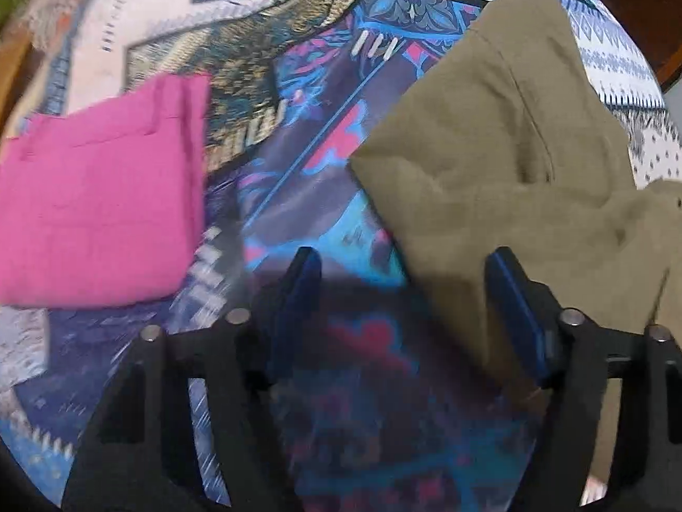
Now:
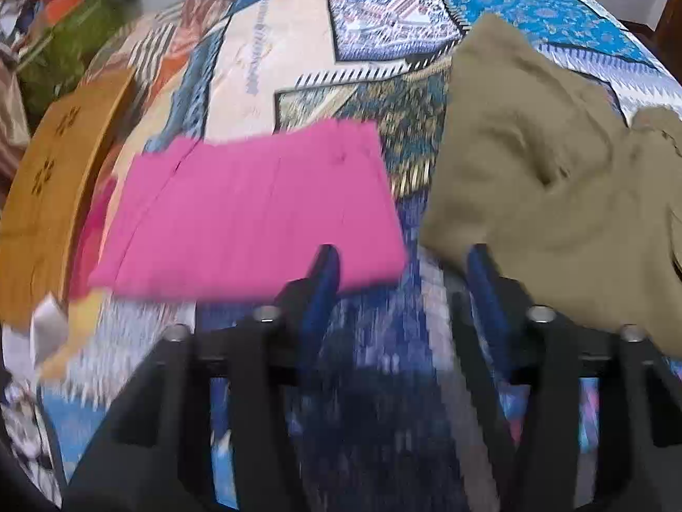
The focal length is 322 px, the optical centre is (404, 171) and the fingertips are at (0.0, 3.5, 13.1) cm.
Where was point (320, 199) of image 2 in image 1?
[123, 185]
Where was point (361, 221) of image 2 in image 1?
[156, 214]
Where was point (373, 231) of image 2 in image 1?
[166, 227]
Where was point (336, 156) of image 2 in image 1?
[148, 128]
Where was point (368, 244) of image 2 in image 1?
[159, 246]
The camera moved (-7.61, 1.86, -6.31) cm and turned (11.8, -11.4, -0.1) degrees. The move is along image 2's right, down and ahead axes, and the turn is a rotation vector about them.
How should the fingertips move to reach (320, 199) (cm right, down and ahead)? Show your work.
Same point in image 1: (123, 185)
Lens distortion: too large to triangulate
Depth by eye ≈ 22.6 cm
Right of the camera = (x − centre x) × depth / focal length = (320 − 404) × 22.6 / 322 = -5.9 cm
Down from the camera = (y − centre y) × depth / focal length = (199 − 171) × 22.6 / 322 = 2.0 cm
Offset = (right, down, depth) − fingertips = (-5.9, 2.0, 22.6) − (0.0, 3.5, 13.1) = (-5.9, -1.5, 9.5) cm
Would the fingertips close on that exact spot? no
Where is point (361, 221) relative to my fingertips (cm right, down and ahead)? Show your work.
Same point in image 1: (156, 214)
Lens distortion: too large to triangulate
Depth by eye ≈ 21.5 cm
Right of the camera = (x − centre x) × depth / focal length = (361 − 404) × 21.5 / 322 = -2.9 cm
Down from the camera = (y − centre y) × depth / focal length = (221 − 171) × 21.5 / 322 = 3.3 cm
Offset = (right, down, depth) − fingertips = (-2.9, 3.3, 21.5) − (0.0, 3.5, 13.1) = (-2.9, -0.2, 8.4) cm
Would the fingertips close on that exact spot? no
